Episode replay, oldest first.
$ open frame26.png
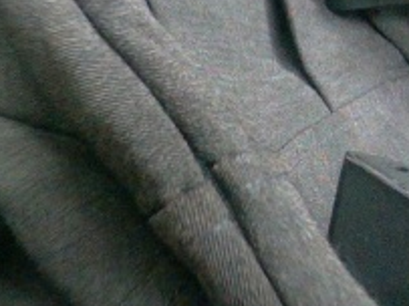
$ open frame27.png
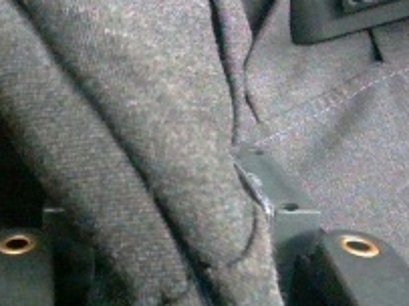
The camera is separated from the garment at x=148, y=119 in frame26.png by 7 centimetres.
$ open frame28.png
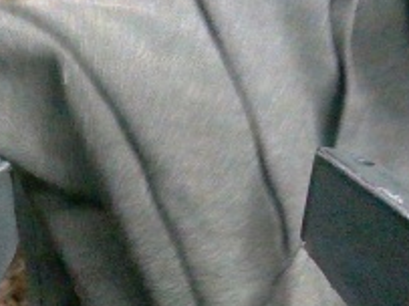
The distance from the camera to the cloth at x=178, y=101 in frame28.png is 9 centimetres.
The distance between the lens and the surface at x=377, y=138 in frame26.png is 14 centimetres.
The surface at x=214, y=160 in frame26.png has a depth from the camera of 8 centimetres.
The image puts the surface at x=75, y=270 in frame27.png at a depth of 7 centimetres.
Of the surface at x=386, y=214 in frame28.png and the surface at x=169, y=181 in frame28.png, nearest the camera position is the surface at x=386, y=214 in frame28.png.
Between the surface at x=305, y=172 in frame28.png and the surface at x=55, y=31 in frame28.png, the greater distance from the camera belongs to the surface at x=305, y=172 in frame28.png.
